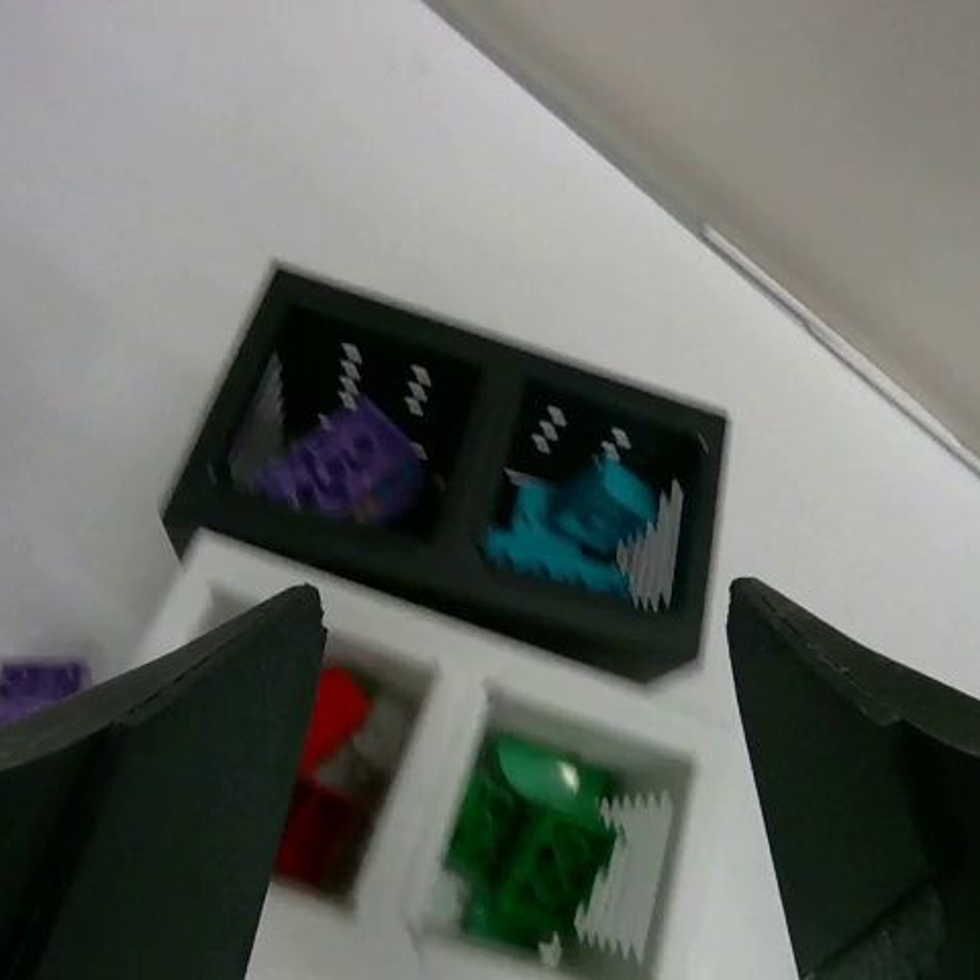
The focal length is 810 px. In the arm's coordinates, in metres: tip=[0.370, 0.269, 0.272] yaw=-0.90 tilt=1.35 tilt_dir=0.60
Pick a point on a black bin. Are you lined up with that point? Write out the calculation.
Black bin: at (474, 439)
Where the gripper would land if it went straight down: (431, 722)
Offset right in the image ≈ 0.009 m
Offset up in the image ≈ 0.099 m
Image right, in the arm's axes = (cos(yaw), sin(yaw)) = (cos(-0.90), sin(-0.90)) = (0.622, -0.783)
Image up, in the arm's axes = (-sin(yaw), cos(yaw)) = (0.783, 0.622)
Move = offset right × image right + offset up × image up = 0.009 × (0.622, -0.783) + 0.099 × (0.783, 0.622) = (0.083, 0.055) m
Target = tip + move = (0.370, 0.269) + (0.083, 0.055) = (0.453, 0.324) m
Length of the move = √(0.083² + 0.055²) = 0.100 m
Lined up (within 0.02 m)? 0.100 ≥ 0.02, so no
